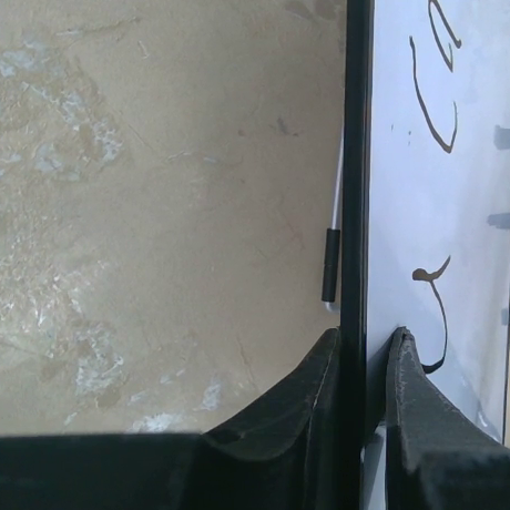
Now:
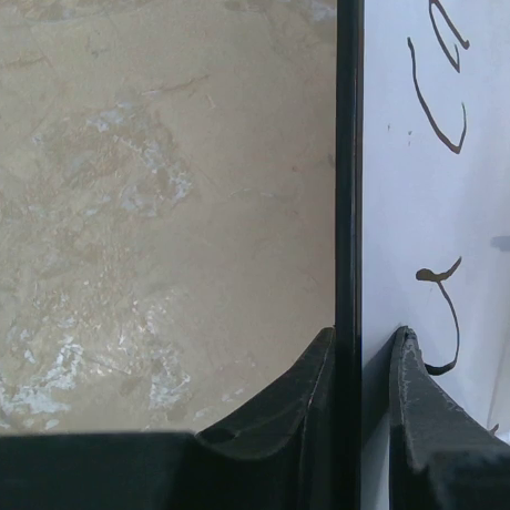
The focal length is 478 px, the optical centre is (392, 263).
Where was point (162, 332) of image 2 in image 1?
[90, 311]
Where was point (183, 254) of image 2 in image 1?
[113, 224]
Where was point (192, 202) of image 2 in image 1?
[123, 165]
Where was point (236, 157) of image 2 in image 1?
[174, 117]
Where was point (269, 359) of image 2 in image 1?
[213, 338]
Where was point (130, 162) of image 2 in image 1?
[45, 115]
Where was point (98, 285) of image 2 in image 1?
[9, 258]
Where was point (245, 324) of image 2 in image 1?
[186, 301]
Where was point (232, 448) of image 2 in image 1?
on the gripper
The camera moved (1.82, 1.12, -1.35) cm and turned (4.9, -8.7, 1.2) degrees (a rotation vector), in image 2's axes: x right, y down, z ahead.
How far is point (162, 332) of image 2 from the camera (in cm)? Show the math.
Same point in image 1: (90, 311)
Lens distortion: small
Without the rotation = (90, 311) rotated by (-4.9, 8.7, -1.2) degrees = (182, 353)
Parallax in y = 353 - 332 = 21 px
Pixels from centre = 353 - 263 = 90 px
Depth = (focal length * move down - pixels from centre * move ahead) / parallax = (478 * 1.12 - 90 * (-1.35)) / 21 = (535.36 - (-121.5)) / 21 = 656.86 / 21 = 31.3 cm
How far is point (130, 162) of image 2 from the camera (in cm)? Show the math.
Same point in image 1: (45, 115)
Lens distortion: too large to triangulate
Depth ~ 31.1 cm
